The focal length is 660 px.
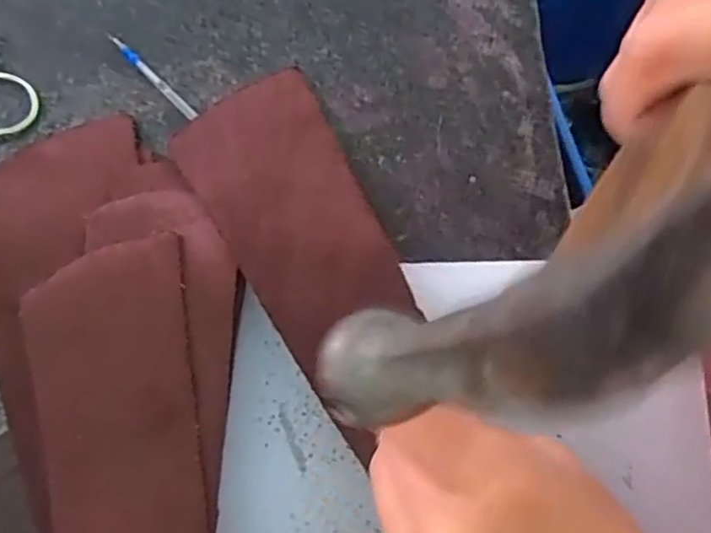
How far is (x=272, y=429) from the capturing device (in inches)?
10.21

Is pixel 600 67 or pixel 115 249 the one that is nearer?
pixel 115 249

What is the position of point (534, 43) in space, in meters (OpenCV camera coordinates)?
(0.085, -0.106, 0.312)

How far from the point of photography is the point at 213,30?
314mm

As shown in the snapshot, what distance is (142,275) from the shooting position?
0.267 meters

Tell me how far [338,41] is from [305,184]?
3.16 inches

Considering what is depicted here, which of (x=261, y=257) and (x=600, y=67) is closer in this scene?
(x=261, y=257)

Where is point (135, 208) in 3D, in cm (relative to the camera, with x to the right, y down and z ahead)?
(-9.4, -2.5, 28.2)

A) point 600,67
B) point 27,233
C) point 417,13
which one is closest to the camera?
point 27,233

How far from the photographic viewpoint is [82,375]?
258 millimetres

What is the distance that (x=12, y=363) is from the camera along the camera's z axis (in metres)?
0.271

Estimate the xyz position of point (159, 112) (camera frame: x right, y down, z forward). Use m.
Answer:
(-0.091, -0.072, 0.306)

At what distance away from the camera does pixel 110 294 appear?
0.871 feet

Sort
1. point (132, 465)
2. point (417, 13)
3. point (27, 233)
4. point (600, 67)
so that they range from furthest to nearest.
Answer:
point (600, 67) → point (417, 13) → point (27, 233) → point (132, 465)

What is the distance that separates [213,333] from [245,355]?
15mm

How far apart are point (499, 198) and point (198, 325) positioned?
0.143 metres

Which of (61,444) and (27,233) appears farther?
(27,233)

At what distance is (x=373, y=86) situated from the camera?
1.011 ft

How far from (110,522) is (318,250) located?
127 millimetres

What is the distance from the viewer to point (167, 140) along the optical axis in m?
0.301

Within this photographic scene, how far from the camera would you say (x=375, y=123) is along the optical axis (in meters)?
0.305

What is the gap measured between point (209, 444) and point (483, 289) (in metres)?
0.124

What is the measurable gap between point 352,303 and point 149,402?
8.7 centimetres
